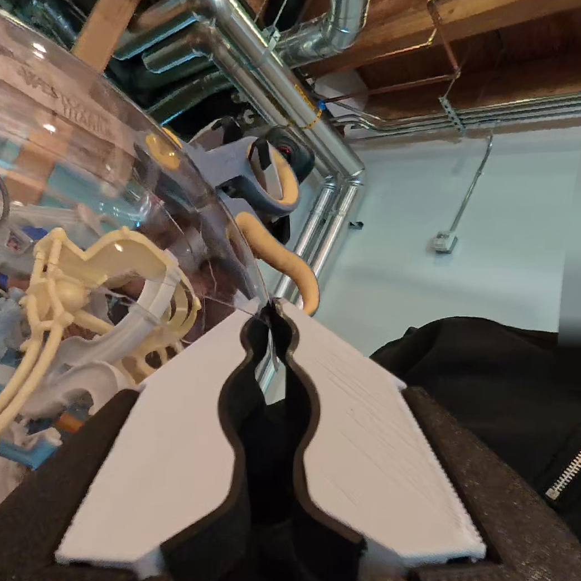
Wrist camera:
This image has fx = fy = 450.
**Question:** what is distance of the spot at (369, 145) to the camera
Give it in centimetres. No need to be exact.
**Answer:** I'd say 390cm.

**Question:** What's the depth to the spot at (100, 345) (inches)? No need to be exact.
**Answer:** Somewhere near 6in.

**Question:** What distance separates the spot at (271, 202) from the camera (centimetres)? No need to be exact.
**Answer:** Roughly 25cm.

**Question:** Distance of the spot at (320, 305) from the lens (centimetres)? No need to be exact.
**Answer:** It's 335cm away.

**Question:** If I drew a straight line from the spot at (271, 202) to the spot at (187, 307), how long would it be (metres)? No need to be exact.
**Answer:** ~0.10m

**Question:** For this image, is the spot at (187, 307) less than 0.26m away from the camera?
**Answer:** Yes

